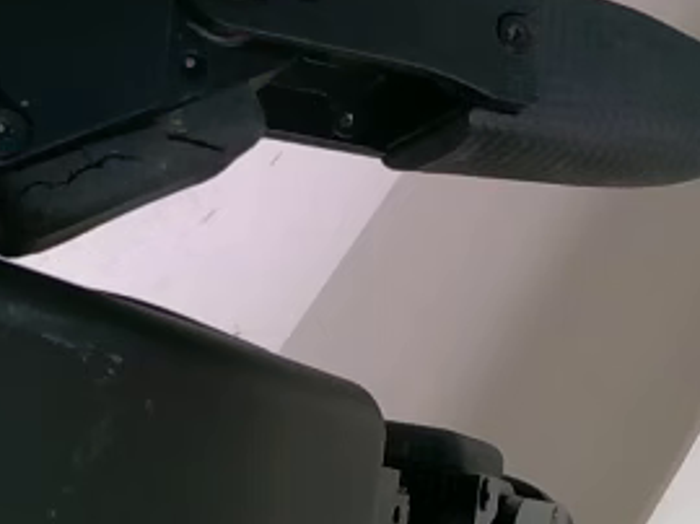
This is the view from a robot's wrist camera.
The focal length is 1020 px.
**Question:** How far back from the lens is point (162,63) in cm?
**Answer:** 8.0 centimeters.

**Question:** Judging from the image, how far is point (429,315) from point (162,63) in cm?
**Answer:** 77.1 centimeters.

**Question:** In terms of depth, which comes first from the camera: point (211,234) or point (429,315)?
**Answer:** Point (211,234).

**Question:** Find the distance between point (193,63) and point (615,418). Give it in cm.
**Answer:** 92.1 centimeters.

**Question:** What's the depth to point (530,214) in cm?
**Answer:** 86.9 centimeters.

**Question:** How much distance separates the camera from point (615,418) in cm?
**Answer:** 95.4 centimeters.

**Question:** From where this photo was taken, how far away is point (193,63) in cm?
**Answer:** 8.2 centimeters.

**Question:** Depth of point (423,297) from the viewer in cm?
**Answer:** 83.7 centimeters.

